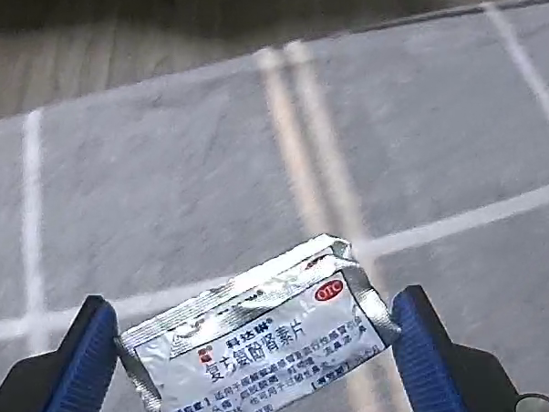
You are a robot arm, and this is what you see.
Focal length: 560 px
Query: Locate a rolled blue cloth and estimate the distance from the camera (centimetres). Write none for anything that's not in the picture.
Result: none
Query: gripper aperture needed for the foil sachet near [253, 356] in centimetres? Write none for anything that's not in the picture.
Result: 3.1
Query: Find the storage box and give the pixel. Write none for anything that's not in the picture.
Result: none
